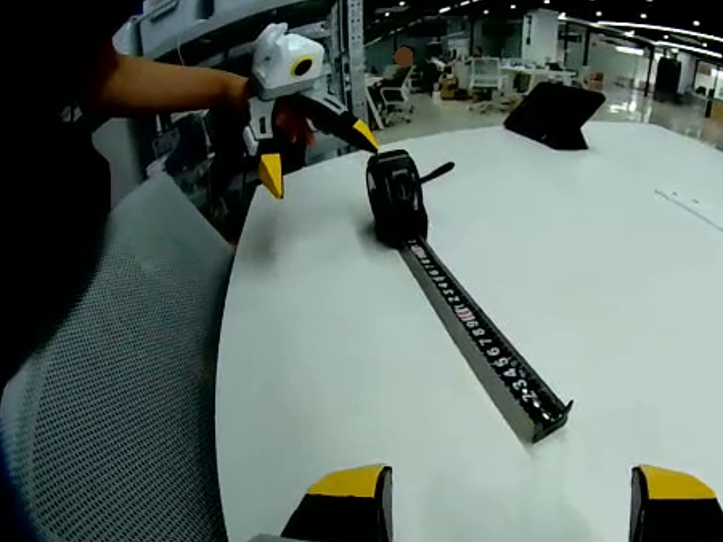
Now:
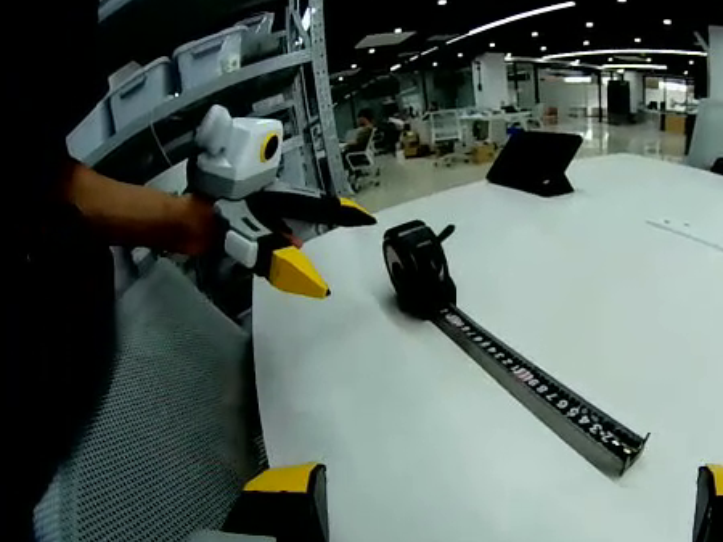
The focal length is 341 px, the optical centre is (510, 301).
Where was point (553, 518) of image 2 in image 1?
[449, 469]
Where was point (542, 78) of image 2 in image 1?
[593, 42]
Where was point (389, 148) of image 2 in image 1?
[427, 88]
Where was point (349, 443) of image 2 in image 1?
[287, 354]
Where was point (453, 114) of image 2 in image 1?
[496, 63]
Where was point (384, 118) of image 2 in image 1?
[426, 58]
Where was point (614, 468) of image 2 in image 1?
[528, 433]
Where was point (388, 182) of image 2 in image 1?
[419, 120]
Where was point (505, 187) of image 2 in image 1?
[517, 134]
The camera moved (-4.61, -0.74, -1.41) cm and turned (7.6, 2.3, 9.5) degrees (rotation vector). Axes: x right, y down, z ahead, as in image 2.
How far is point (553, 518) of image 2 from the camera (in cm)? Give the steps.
Same point in image 1: (449, 469)
Lens distortion: too large to triangulate
Depth ≈ 16.3 cm
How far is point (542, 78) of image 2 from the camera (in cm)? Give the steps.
Same point in image 1: (593, 42)
Lens distortion: too large to triangulate
Depth ≈ 465.3 cm
